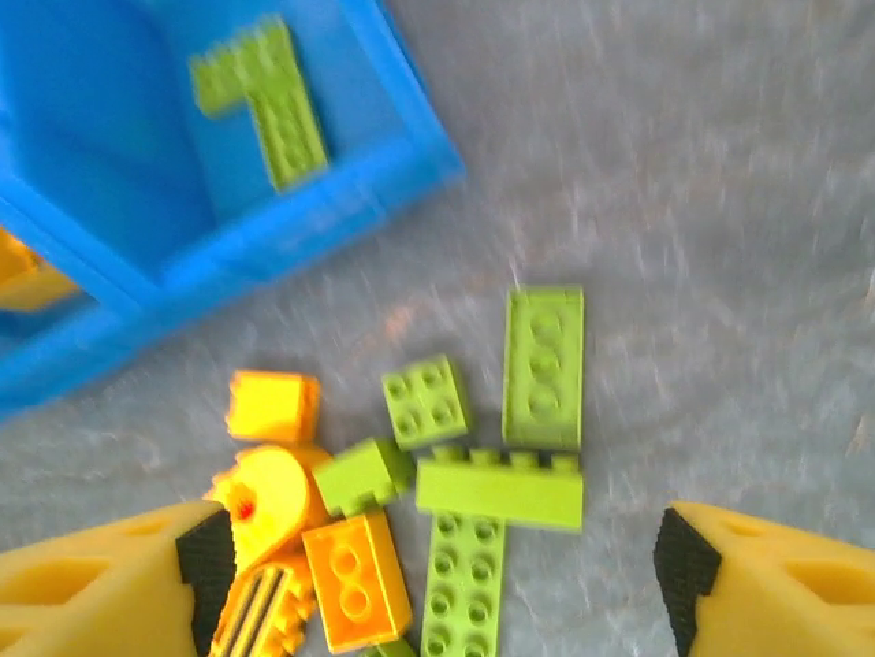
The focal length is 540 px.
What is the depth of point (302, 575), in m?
0.226
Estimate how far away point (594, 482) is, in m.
0.221
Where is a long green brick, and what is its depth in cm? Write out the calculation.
Position in the image: (499, 489)
Edge pixels: (418, 481), (583, 494)
Apparent size = √((583 − 418)² + (494 − 481)²) = 166 px
Actual size ≈ 6.3 cm
Distance = focal length × actual size ÷ apparent size = 540 × 6.3 ÷ 166 = 20.5 cm
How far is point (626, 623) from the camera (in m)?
0.209
